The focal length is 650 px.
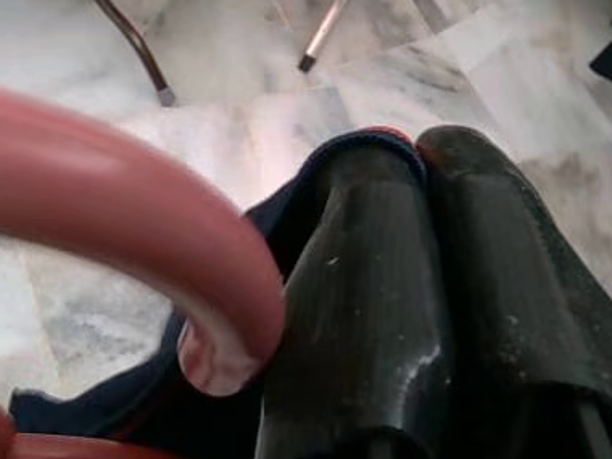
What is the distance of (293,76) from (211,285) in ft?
3.672

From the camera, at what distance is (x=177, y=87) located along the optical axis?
1.066m

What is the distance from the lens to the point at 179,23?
113.3cm

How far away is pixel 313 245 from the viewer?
0.073 meters

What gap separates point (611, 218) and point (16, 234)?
1.275 m

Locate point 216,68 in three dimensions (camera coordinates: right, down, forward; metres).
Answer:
(-0.153, -0.279, 1.108)

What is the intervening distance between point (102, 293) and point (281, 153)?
35.6 centimetres

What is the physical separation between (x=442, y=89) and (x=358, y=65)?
0.564ft

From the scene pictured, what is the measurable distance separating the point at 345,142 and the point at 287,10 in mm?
1209

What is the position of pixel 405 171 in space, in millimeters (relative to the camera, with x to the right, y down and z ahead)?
(12, -7, 81)

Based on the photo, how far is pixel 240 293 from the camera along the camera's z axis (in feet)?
0.206

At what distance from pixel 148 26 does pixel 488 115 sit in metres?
0.654

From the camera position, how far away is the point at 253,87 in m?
1.109

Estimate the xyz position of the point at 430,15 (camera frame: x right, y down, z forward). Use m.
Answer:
(0.268, -0.455, 1.340)

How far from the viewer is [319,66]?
117.6 cm

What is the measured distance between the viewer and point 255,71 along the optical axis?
1.128 meters

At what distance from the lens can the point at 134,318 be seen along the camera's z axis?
0.888 metres

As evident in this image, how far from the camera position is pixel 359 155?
3.24 inches
